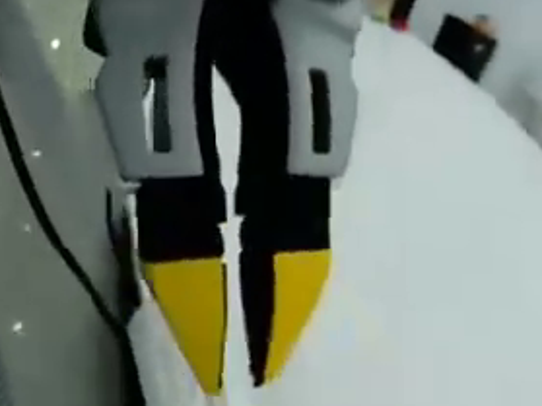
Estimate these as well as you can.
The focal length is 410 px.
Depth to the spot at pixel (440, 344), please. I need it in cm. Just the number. 35.4
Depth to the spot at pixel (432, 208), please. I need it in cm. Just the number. 53.1
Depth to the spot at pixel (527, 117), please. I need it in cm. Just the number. 239.4
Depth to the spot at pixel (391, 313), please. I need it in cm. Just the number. 36.2
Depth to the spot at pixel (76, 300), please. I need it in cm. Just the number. 26.9
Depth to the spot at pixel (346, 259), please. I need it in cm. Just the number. 39.7
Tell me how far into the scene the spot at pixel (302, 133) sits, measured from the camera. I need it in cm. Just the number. 11.9
